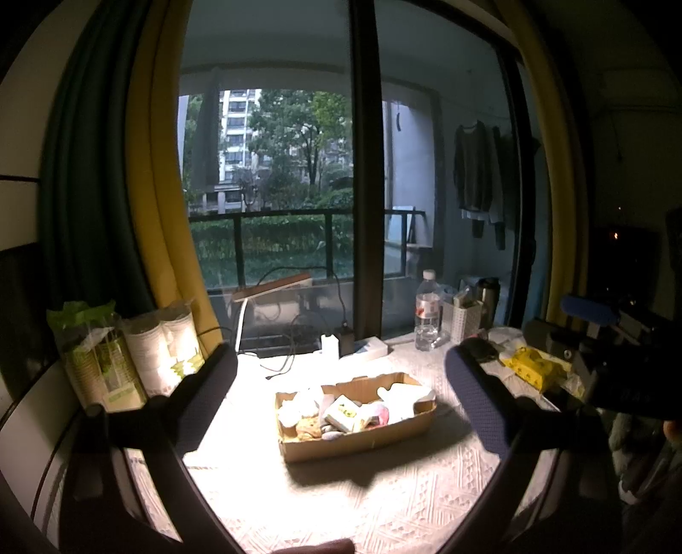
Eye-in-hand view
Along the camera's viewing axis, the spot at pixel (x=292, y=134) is sixty-five centimetres out.
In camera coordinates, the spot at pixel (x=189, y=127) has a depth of fifty-three centimetres.
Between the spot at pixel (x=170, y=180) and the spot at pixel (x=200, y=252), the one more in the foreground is the spot at pixel (x=170, y=180).
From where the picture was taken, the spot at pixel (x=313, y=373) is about sixty centimetres away.
